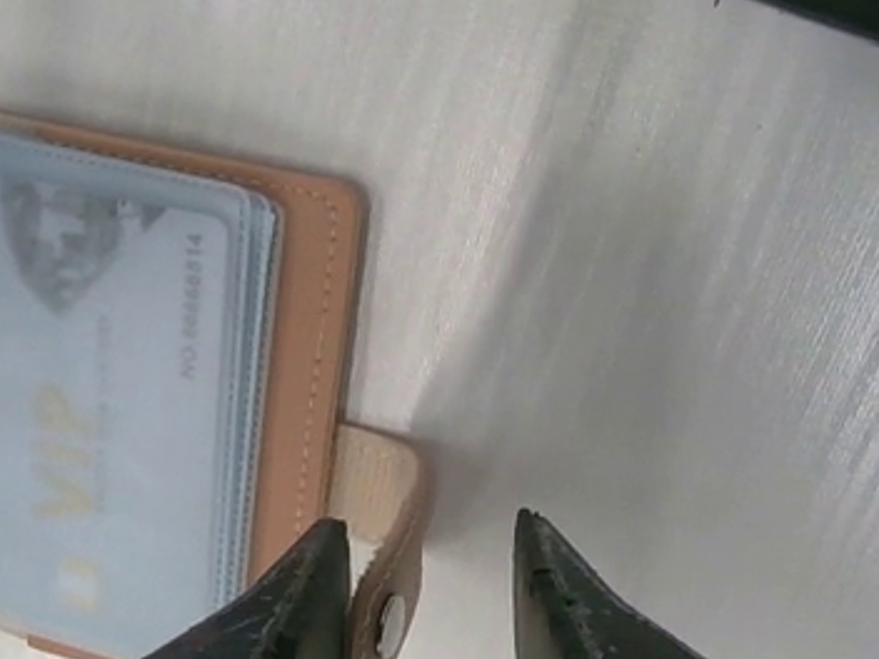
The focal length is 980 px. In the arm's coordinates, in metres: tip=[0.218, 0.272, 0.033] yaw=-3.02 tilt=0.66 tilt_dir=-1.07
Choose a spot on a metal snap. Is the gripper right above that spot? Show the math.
Metal snap: at (390, 627)
Where the gripper would land: (469, 489)
Error right in the picture ~ -0.005 m
Error up in the picture ~ -0.013 m
Picture right, in the arm's axes = (cos(yaw), sin(yaw)) = (cos(-3.02), sin(-3.02)) = (-0.993, -0.121)
Picture up, in the arm's axes = (-sin(yaw), cos(yaw)) = (0.121, -0.993)
Move = error right * picture right + error up * picture up = -0.005 * (-0.993, -0.121) + (-0.013) * (0.121, -0.993) = (0.003, 0.014) m
Target = tip + move = (0.218, 0.272) + (0.003, 0.014) = (0.221, 0.286) m
Length of the move = sqrt(0.003**2 + 0.014**2) = 0.014 m
Lined up (within 0.02 m)? 0.014 < 0.02, so yes
